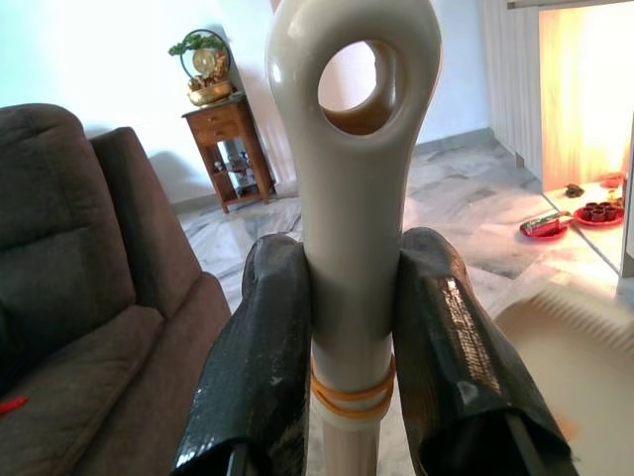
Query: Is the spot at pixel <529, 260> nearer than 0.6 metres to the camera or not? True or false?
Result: false
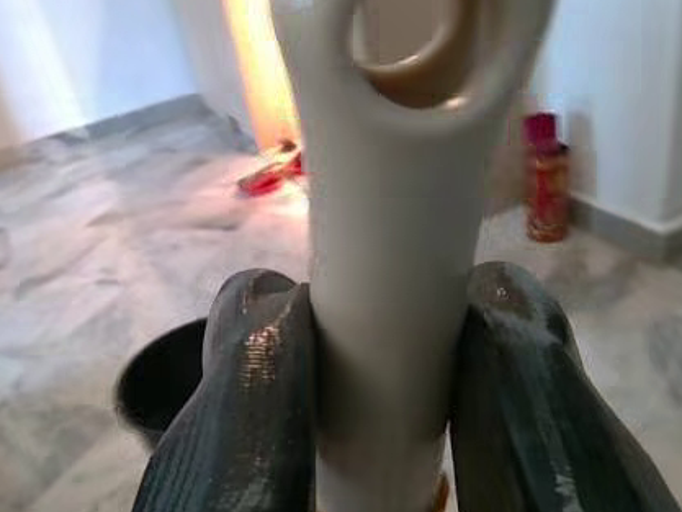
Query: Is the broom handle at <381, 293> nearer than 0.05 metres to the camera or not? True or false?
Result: false
